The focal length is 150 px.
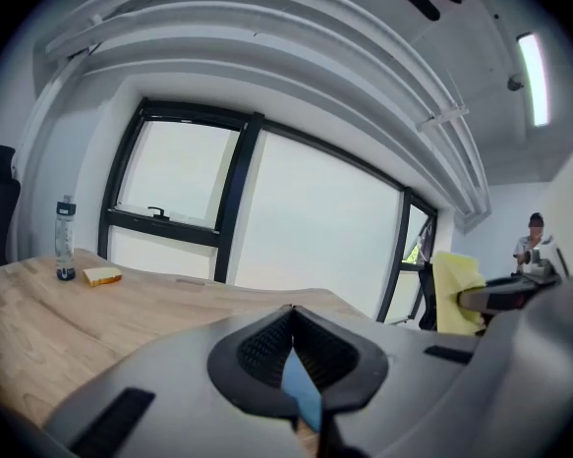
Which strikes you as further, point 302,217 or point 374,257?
point 374,257

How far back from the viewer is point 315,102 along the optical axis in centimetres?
73.0

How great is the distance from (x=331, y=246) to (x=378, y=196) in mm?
742

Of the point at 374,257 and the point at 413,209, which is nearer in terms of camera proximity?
the point at 374,257

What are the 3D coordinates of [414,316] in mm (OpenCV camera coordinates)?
(1865, 1285, 1557)

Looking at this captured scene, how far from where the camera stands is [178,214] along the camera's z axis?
0.854 metres

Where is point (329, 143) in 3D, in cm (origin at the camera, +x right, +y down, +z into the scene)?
(34.6, -69.0, 108.2)

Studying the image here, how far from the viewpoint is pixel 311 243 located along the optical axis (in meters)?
1.123

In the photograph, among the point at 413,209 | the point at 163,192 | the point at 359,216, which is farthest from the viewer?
the point at 413,209

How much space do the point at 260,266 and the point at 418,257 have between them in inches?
86.21

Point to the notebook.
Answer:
(305, 396)

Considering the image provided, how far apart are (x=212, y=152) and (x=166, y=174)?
0.346 metres

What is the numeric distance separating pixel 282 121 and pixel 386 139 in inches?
31.41

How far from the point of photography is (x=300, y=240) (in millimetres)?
1098

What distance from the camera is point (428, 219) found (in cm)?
171.0

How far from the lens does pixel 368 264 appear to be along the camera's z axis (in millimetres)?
1305

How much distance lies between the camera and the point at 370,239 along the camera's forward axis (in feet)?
4.263

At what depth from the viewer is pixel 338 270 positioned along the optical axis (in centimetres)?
120.8
